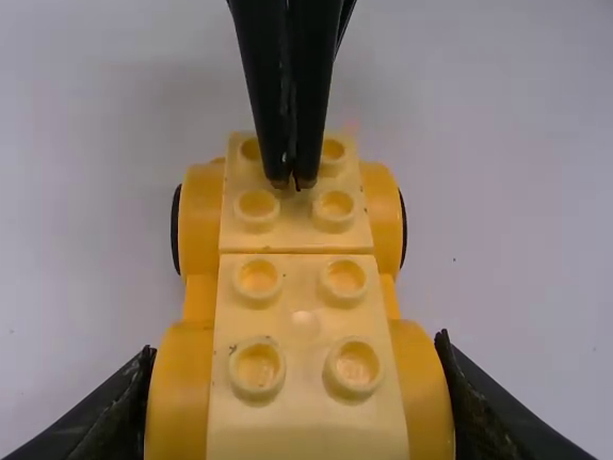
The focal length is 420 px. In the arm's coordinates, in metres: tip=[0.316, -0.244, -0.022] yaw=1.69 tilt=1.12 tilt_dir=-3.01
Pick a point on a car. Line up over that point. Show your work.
Car: pixel (303, 314)
Going straight down, the gripper lands at: (283, 371)
Offset right in the image ≈ 0.004 m
Offset up in the image ≈ 0.003 m
Image right, in the arm's axes = (cos(yaw), sin(yaw)) = (cos(1.69), sin(1.69)) = (-0.119, 0.993)
Image up, in the arm's axes = (-sin(yaw), cos(yaw)) = (-0.993, -0.119)
Move = offset right × image right + offset up × image up = 0.004 × (-0.119, 0.993) + 0.003 × (-0.993, -0.119) = (-0.003, 0.004) m
New position = tip + move = (0.316, -0.244) + (-0.003, 0.004) = (0.313, -0.240) m
Length of the move = √((-0.003)² + 0.004²) = 0.005 m
Lined up before moving (within 0.02 m)? 0.005 < 0.02, so yes
